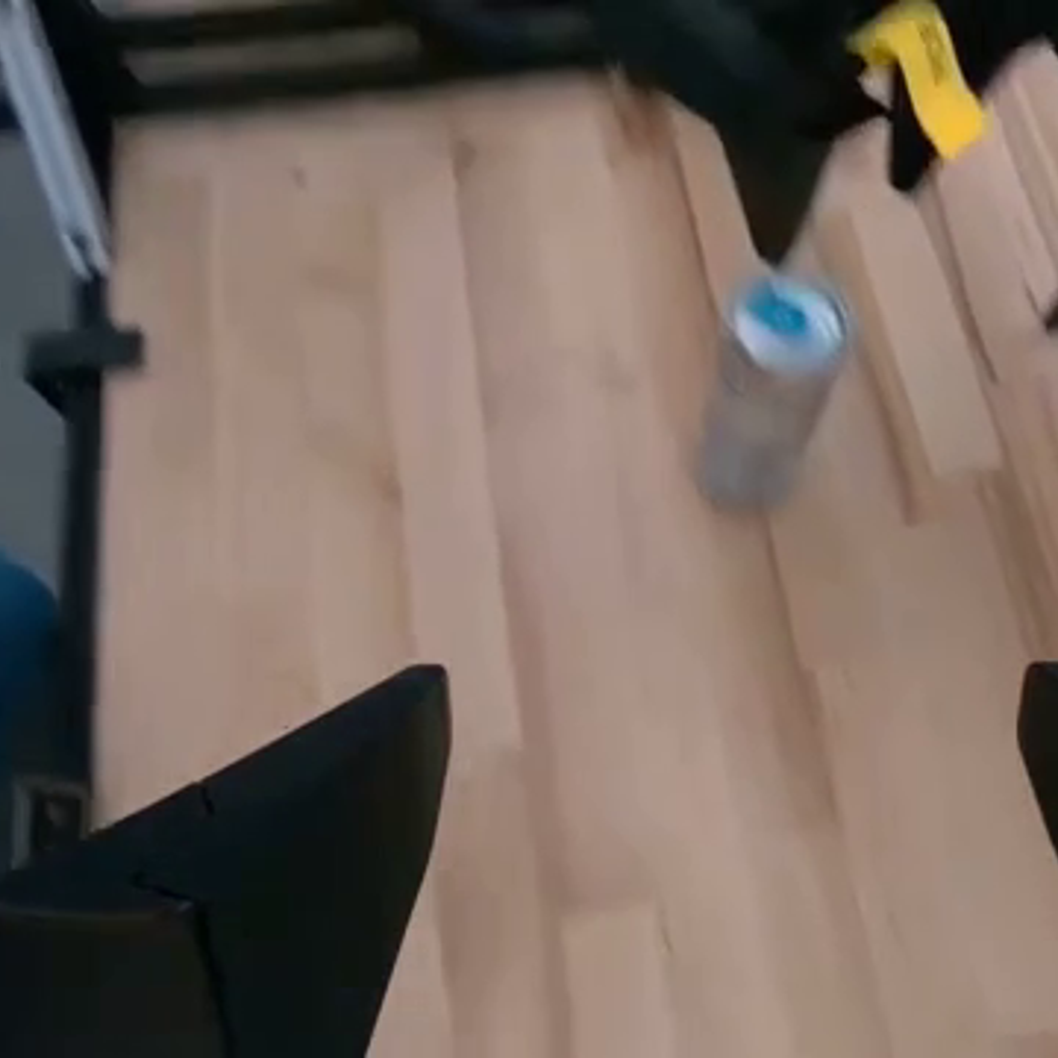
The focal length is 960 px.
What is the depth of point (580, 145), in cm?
58.0
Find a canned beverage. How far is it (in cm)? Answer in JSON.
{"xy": [786, 327], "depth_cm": 37.9}
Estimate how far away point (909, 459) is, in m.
0.509
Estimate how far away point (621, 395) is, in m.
0.516
